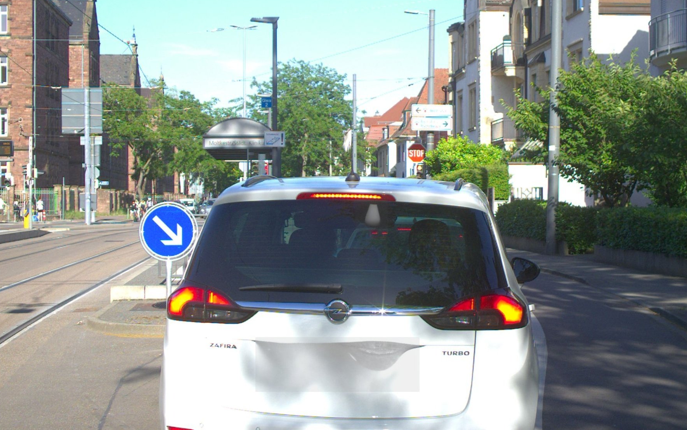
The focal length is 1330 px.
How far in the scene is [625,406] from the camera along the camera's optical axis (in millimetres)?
10251

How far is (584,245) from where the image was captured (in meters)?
34.2

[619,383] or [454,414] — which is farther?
[619,383]

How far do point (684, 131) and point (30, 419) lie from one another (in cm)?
2119

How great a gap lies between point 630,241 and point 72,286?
494 inches

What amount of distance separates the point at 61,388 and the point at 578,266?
20029 millimetres

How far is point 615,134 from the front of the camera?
111 feet

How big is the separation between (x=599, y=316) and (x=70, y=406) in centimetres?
1001

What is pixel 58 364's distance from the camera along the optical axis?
40.0ft

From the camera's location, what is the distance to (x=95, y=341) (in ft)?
46.7

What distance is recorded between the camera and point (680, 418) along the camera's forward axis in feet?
32.3

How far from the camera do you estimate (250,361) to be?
19.2 ft

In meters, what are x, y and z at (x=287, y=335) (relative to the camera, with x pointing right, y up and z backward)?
(-0.25, -0.53, -5.84)

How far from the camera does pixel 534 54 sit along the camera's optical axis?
66028mm

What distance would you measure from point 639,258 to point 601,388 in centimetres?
1778

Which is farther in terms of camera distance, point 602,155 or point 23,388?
point 602,155

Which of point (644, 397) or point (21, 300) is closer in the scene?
point (644, 397)

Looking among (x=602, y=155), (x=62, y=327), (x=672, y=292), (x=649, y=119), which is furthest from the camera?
(x=602, y=155)

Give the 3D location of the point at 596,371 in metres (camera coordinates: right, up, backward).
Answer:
(2.34, -1.43, -12.30)

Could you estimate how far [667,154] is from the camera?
28232 mm

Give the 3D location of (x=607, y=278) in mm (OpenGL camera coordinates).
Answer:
(4999, -1201, -25197)

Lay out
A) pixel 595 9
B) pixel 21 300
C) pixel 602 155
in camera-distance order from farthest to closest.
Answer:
pixel 595 9, pixel 602 155, pixel 21 300

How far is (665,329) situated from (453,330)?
11.2 metres
